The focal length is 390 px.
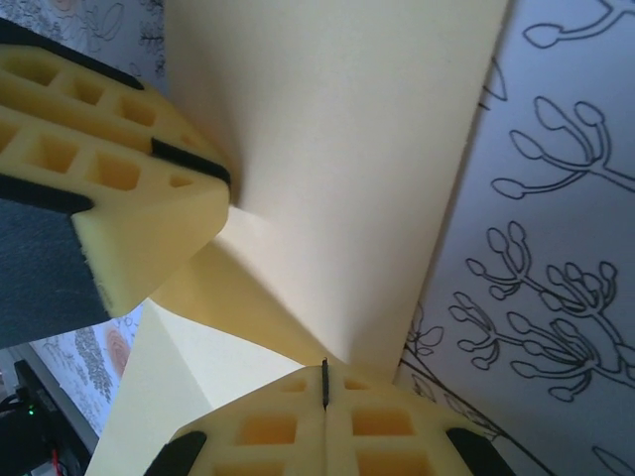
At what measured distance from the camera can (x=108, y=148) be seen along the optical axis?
0.282 feet

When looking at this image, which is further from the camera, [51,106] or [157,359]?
[157,359]

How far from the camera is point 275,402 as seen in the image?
7.2 centimetres

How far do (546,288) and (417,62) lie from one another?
0.149 ft

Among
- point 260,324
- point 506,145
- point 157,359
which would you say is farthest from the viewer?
point 157,359

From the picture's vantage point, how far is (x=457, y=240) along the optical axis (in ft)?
0.240

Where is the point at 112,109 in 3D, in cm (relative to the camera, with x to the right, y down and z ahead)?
(-5.3, -3.2, 9.7)

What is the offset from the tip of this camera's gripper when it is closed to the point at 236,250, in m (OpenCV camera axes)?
(-0.026, -0.032, 0.024)

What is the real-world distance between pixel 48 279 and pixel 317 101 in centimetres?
6.8

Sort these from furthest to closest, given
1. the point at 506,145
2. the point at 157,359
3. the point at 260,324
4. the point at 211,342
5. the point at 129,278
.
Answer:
1. the point at 157,359
2. the point at 211,342
3. the point at 260,324
4. the point at 129,278
5. the point at 506,145

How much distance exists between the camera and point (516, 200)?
0.212 feet

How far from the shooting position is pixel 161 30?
0.118 metres

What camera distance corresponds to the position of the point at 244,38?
96mm

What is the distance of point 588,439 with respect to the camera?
0.218 ft

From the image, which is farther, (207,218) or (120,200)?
(207,218)

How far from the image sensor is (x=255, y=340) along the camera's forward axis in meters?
0.120

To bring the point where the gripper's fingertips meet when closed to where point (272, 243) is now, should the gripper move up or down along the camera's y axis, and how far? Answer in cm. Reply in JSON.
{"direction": "up", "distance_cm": 3.4}

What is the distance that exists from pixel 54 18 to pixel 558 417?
225 millimetres

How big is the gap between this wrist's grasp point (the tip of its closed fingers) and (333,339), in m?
0.012

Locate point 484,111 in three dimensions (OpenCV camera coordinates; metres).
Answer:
(0.027, -0.021, 0.064)

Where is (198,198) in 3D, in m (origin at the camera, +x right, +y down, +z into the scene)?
(-0.029, -0.009, 0.093)

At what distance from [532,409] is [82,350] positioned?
0.960 ft

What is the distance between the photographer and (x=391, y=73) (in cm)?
7.3

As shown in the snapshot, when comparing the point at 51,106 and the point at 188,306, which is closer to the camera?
the point at 51,106

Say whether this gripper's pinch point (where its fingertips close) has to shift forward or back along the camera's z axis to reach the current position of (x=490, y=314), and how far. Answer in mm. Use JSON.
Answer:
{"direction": "back", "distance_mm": 21}

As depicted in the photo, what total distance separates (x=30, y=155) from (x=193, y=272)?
0.212ft

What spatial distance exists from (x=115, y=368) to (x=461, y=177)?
23.9 cm
